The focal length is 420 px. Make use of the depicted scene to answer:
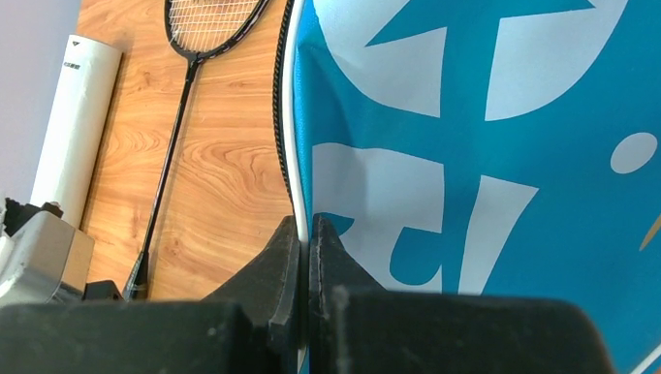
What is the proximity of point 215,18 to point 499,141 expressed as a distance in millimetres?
364

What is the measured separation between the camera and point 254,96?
0.373 m

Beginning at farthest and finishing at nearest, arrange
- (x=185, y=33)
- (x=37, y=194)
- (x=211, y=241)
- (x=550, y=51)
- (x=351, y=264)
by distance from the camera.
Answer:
(x=37, y=194), (x=185, y=33), (x=211, y=241), (x=550, y=51), (x=351, y=264)

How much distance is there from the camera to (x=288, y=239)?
0.382 feet

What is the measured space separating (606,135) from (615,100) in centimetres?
1.4

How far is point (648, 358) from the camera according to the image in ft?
0.620

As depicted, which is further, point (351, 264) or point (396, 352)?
point (351, 264)

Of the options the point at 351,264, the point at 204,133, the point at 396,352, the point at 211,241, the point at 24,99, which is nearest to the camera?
the point at 396,352

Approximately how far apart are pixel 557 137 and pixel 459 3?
65 millimetres

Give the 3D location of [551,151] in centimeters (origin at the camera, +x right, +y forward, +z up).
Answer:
(8.1, 15.7, 1.3)

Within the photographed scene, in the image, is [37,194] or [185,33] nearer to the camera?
[185,33]

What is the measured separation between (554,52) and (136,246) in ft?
1.500

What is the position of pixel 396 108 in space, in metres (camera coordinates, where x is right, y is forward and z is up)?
(0.021, 0.133, 0.025)

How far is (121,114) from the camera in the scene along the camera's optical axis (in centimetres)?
53.3

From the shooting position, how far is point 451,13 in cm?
12.2

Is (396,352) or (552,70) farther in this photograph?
(552,70)

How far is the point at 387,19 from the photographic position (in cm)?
11.6

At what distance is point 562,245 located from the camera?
18.1 centimetres

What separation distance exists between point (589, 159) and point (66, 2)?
0.849m

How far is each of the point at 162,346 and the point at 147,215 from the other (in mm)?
471

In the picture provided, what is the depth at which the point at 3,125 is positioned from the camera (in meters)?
0.651

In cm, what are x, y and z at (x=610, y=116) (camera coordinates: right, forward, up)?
(9.9, 15.3, 2.5)

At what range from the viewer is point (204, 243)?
1.279ft
